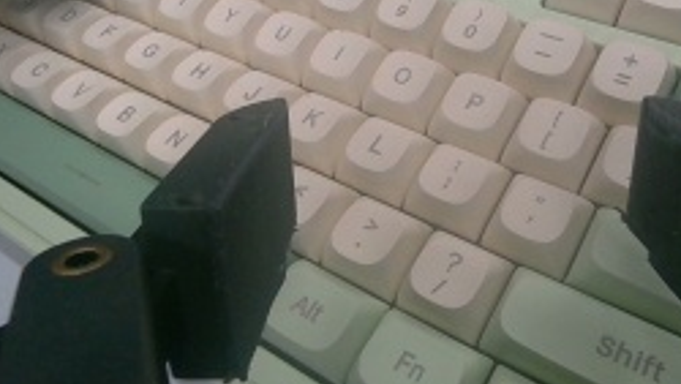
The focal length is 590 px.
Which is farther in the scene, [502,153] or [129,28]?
[129,28]

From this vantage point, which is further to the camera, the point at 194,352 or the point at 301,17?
the point at 301,17

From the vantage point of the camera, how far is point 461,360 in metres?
0.106

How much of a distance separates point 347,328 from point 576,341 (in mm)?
42

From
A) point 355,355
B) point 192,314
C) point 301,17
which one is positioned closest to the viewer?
point 192,314

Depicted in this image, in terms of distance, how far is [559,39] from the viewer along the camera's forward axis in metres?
0.127

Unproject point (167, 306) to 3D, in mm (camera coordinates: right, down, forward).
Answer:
(-19, 13, 71)

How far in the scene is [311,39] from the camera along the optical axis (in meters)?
0.154

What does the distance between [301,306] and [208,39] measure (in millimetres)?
86

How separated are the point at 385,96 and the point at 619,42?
54 mm

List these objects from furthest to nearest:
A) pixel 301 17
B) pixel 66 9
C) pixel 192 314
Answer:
pixel 66 9
pixel 301 17
pixel 192 314

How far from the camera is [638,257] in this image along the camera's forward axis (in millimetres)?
104

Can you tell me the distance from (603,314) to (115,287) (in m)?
0.079

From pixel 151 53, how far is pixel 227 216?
0.364 feet

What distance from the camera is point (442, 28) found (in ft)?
0.465

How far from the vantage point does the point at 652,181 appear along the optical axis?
83 mm

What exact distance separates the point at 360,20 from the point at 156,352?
0.367 ft

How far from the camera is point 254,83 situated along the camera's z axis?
0.496 feet

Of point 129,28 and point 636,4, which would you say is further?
point 129,28

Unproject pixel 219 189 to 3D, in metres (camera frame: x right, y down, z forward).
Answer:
(-0.014, 0.000, 0.071)

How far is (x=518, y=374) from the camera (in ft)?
0.344

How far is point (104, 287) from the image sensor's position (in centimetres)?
6.6

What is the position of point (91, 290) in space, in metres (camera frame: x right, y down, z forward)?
(-0.026, 0.010, 0.066)
